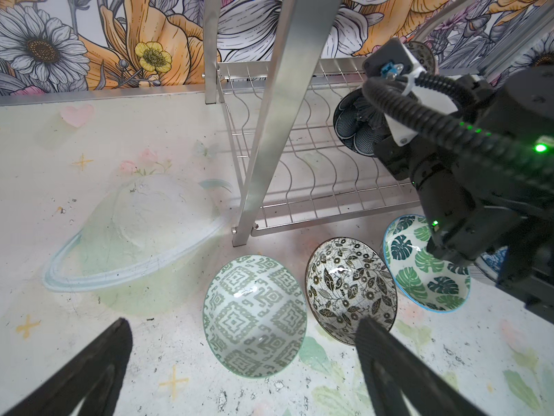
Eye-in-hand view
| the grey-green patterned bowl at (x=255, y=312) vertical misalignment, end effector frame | down: 175 millimeters |
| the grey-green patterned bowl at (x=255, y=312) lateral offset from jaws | right: 15 millimeters |
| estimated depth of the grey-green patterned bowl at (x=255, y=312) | 309 millimeters |
